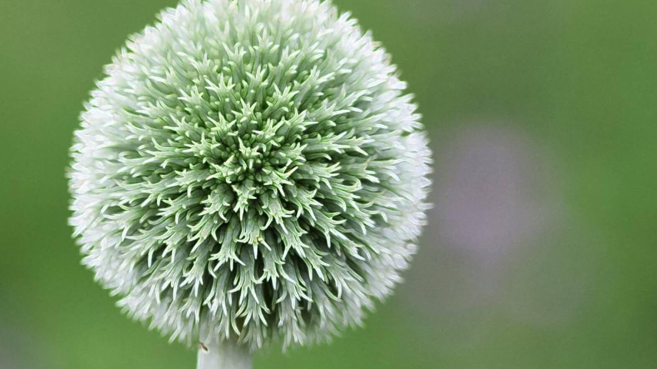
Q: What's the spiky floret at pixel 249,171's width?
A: 4.5 cm
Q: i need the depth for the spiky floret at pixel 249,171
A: 13.7 cm
